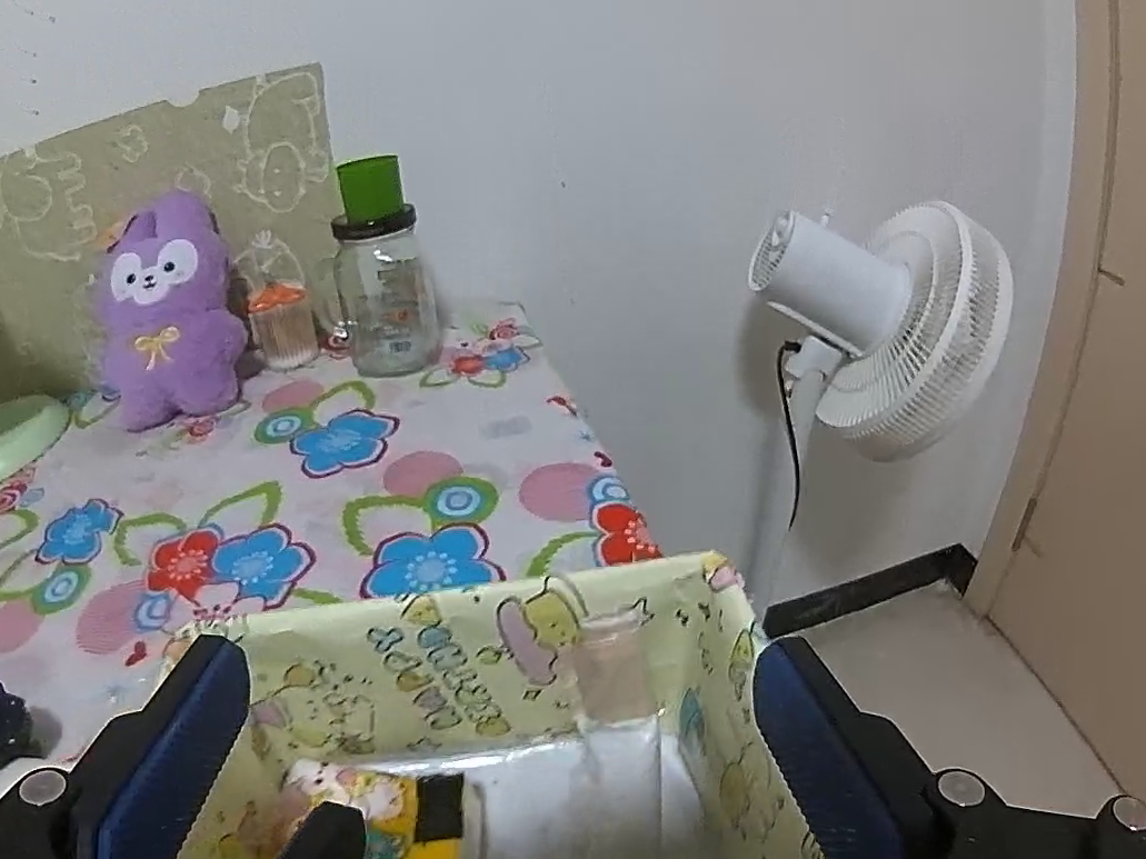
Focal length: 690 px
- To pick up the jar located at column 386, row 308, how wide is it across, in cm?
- 7.6 centimeters or so.
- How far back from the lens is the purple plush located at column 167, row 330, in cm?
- Depth: 54.8 centimeters.
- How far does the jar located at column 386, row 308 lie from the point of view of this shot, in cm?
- Estimated at 55.9 centimeters.
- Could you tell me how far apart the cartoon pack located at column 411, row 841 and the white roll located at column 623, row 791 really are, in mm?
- Around 75 millimeters, point to point.
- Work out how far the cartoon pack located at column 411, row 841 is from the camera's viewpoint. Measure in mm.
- Depth: 210 millimeters.
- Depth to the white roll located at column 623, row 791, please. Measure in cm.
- 20.6 centimeters or so.
